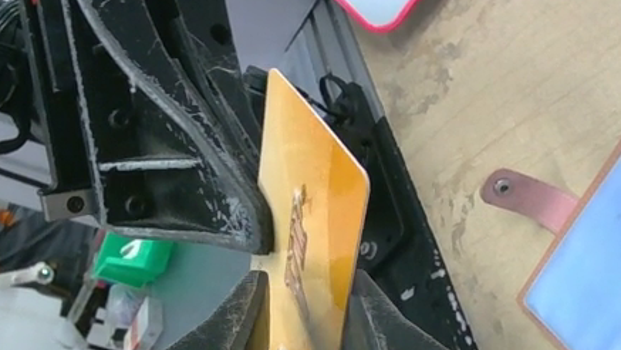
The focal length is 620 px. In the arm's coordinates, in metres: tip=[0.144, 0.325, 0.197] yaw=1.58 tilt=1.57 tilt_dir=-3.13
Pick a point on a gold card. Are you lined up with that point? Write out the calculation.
Gold card: at (314, 188)
Spot straight below the gripper: (304, 279)
Offset right in the picture: about 0.020 m
Offset up in the picture: about 0.010 m
Picture right, in the arm's axes = (cos(yaw), sin(yaw)) = (cos(1.58), sin(1.58)) = (-0.009, 1.000)
Picture up, in the arm's axes = (-sin(yaw), cos(yaw)) = (-1.000, -0.009)
Move = offset right * picture right + offset up * picture up = 0.020 * (-0.009, 1.000) + 0.010 * (-1.000, -0.009) = (-0.010, 0.020) m
Target = tip + move = (0.144, 0.325) + (-0.010, 0.020) = (0.134, 0.345) m
Distance to move = sqrt((-0.010)^2 + 0.020^2) = 0.022 m
Lined up (within 0.02 m)? 0.022 >= 0.02, so no
